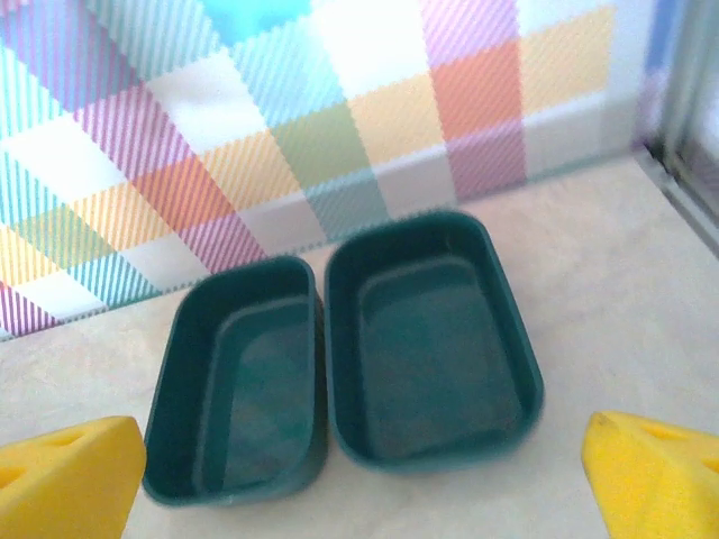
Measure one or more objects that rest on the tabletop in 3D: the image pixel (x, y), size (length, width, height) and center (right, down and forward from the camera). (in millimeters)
dark green plastic tray: [433, 365], [238, 163, 64], [59, 64, 406] mm

